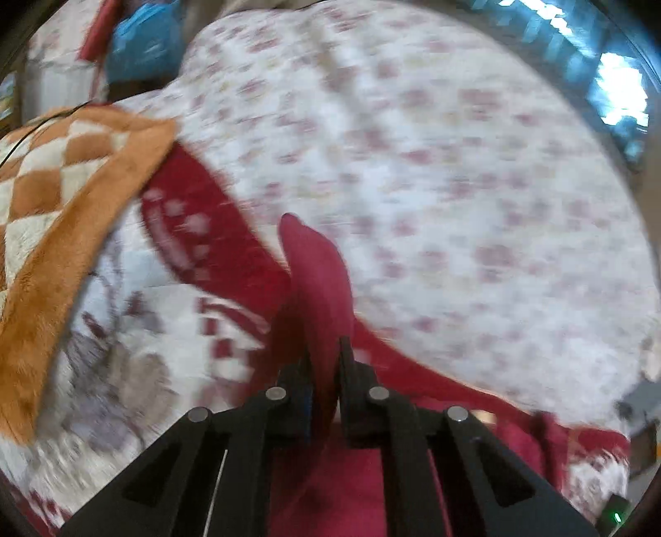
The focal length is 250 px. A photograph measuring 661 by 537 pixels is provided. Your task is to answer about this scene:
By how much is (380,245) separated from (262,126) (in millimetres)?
245

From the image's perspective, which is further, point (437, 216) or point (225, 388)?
point (437, 216)

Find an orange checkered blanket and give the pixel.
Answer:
(62, 198)

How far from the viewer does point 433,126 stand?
30.0 cm

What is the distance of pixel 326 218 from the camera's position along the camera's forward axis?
331 millimetres

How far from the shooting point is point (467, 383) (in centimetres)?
36.6

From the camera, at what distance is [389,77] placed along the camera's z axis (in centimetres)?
28.3

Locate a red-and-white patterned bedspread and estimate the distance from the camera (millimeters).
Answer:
[174,331], 221 millimeters

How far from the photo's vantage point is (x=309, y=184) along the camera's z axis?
0.33m

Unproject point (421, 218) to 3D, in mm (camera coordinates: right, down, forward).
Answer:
(131, -81, 331)

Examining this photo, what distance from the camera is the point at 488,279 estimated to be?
0.33 m

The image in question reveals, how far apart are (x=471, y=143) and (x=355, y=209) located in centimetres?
21.0

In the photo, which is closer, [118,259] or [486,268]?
[118,259]

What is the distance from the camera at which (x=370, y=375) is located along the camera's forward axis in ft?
0.29

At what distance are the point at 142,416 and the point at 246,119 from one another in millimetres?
403

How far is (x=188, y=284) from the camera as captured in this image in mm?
240

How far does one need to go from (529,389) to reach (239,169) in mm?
651

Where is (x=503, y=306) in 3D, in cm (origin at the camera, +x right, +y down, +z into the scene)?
(27.5, 4.7, 32.6)
